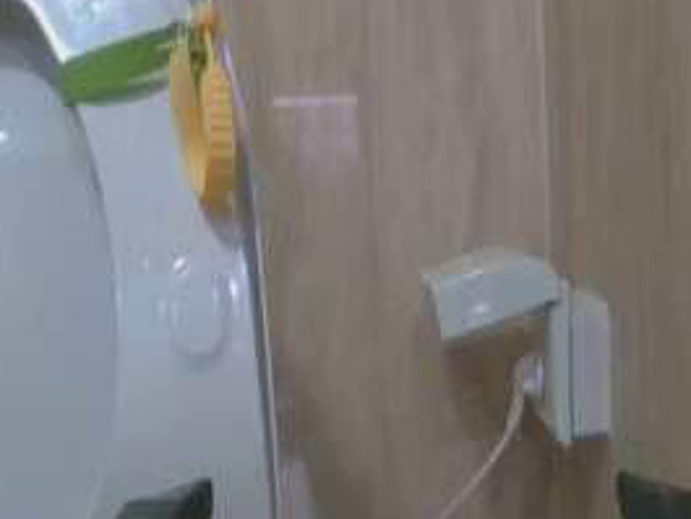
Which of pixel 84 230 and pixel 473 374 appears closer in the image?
pixel 84 230

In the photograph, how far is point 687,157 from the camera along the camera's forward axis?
1.784 ft

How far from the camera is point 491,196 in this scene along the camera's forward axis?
0.78 metres

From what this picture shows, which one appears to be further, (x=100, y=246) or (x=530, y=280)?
(x=530, y=280)

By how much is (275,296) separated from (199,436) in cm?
35.3

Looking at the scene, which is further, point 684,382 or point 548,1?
point 548,1

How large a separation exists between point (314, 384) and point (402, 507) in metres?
0.12

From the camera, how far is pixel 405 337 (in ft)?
2.56

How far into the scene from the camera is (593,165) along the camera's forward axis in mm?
717

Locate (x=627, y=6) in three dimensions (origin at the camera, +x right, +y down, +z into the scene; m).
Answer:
(0.215, -0.145, 0.628)

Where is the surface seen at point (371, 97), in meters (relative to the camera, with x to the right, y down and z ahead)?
(0.026, -0.115, 0.791)

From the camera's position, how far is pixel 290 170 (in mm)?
790

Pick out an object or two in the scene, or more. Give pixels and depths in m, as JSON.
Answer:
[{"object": "wall socket", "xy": [559, 379], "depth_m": 0.707}]

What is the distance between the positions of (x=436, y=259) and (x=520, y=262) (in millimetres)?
111

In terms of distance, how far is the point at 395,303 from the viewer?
0.78 m

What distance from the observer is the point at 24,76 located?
560 mm

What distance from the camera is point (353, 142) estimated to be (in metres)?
0.79

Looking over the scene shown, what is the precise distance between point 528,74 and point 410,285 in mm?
187
